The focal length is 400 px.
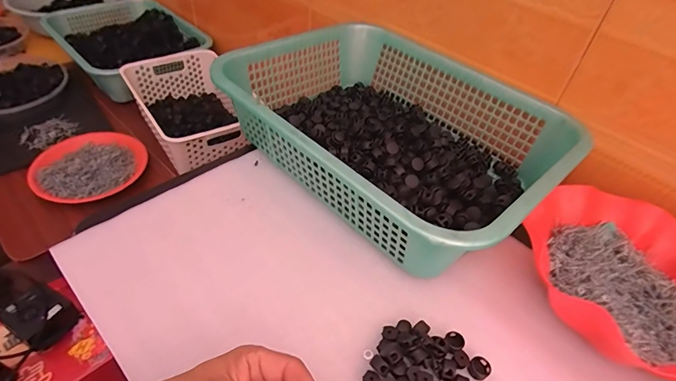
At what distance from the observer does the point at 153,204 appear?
17.54 inches

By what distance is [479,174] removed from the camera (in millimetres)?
506

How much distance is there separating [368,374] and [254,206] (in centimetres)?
22.3

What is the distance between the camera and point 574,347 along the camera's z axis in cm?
35.5

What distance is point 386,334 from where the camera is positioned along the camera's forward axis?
0.347 meters

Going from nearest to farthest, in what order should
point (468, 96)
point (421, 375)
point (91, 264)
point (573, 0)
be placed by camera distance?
point (421, 375) → point (91, 264) → point (573, 0) → point (468, 96)

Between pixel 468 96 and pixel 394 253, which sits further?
pixel 468 96

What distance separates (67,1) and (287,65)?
3.892ft

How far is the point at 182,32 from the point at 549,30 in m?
0.967

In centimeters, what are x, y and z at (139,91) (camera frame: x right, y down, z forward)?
(-45.7, -22.9, 91.2)

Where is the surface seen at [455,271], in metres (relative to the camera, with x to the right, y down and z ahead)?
(0.121, 0.083, 0.405)

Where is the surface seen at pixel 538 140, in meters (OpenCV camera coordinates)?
(0.254, -0.064, 0.501)

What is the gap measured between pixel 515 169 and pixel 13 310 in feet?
2.525

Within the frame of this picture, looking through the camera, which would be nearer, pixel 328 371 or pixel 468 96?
pixel 328 371

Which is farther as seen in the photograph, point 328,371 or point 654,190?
point 654,190

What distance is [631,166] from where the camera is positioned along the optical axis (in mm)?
466

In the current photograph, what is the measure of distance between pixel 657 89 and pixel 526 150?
5.70 inches

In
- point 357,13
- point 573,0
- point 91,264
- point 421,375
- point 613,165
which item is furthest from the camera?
point 357,13

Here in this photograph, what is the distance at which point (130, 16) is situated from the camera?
3.748 ft

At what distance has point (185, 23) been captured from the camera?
109.1 cm

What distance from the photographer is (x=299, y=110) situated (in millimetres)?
573

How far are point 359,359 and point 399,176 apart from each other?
209 mm

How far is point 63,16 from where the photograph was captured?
1073 mm
